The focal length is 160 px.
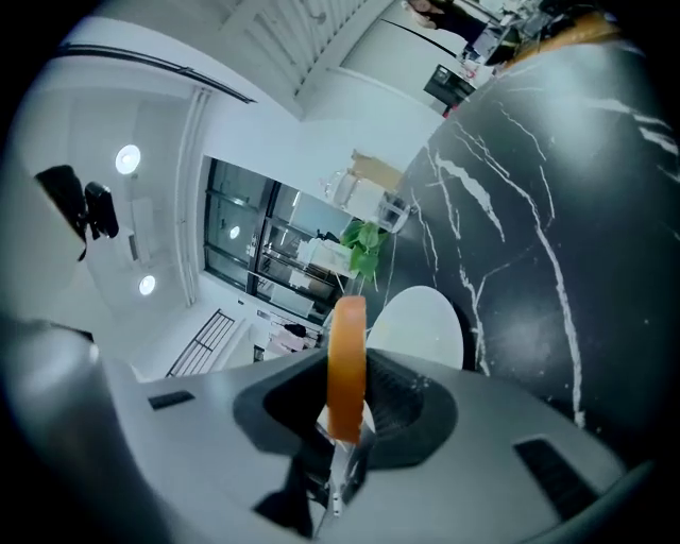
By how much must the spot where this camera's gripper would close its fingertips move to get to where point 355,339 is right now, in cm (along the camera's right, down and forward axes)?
(1.4, -1.0, -1.2)

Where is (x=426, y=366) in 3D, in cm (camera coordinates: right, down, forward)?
(4.1, 4.8, 6.9)

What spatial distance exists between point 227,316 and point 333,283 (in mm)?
4020

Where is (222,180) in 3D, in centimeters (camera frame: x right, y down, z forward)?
(-299.7, -221.8, 306.9)

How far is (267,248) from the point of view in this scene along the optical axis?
3.792 metres

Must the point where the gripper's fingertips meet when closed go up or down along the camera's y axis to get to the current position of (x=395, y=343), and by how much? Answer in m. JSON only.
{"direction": "down", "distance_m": 0.032}

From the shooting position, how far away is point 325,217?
335.1 centimetres

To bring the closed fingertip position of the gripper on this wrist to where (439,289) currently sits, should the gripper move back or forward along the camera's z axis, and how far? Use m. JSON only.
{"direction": "forward", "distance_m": 0.039}

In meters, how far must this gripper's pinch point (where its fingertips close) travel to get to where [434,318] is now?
0.090

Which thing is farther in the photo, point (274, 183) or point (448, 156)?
point (274, 183)

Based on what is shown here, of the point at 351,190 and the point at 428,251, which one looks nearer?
the point at 428,251

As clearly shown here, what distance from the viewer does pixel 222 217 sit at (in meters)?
3.558

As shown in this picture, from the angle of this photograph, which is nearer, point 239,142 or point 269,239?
point 239,142

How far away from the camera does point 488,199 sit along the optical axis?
11.7 centimetres

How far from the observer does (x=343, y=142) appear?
236.4 centimetres

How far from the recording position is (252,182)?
305.8 centimetres

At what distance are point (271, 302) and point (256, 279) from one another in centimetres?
83.1

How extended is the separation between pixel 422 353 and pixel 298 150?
11.185ft

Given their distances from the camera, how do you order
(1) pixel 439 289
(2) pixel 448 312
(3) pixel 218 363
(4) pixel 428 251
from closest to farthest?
(2) pixel 448 312 → (1) pixel 439 289 → (4) pixel 428 251 → (3) pixel 218 363

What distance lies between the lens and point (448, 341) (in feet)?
0.332

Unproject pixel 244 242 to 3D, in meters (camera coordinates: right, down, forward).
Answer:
(-2.668, -0.736, 3.857)

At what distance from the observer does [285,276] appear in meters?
4.103

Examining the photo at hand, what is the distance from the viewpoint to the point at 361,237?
0.413 meters

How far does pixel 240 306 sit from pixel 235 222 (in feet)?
8.383

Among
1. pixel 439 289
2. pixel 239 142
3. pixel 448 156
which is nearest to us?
pixel 439 289

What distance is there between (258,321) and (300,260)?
259.5 cm

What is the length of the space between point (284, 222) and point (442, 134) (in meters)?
3.667
